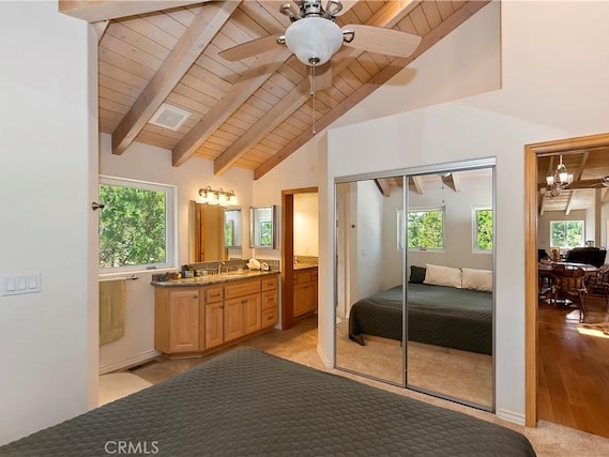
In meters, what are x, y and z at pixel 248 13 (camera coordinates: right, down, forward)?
(-0.45, -1.78, 2.58)

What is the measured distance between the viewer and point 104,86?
276 cm

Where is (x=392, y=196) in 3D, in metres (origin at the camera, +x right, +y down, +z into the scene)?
(0.86, -0.31, 2.99)

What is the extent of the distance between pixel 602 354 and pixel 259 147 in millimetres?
4826

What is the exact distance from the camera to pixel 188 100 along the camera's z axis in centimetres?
321

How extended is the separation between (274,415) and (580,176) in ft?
32.5

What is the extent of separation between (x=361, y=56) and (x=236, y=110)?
1.55 metres

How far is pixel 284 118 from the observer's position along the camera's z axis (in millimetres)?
3913

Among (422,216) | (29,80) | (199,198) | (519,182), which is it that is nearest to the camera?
(29,80)

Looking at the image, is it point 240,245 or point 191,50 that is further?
point 240,245

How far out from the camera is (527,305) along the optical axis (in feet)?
7.30

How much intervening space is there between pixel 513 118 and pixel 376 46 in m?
1.27

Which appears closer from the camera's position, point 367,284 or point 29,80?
point 29,80

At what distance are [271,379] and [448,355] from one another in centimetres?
213

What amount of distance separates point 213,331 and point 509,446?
310 cm

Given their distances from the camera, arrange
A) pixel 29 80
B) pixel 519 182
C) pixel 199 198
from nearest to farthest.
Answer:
pixel 29 80
pixel 519 182
pixel 199 198

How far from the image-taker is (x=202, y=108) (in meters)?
3.39

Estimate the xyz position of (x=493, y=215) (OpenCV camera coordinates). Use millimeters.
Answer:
(1507, -101, 2403)

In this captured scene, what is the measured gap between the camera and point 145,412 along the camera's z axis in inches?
54.0

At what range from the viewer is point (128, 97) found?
296 centimetres

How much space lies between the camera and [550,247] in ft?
37.2

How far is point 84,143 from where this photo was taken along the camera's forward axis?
2.03m
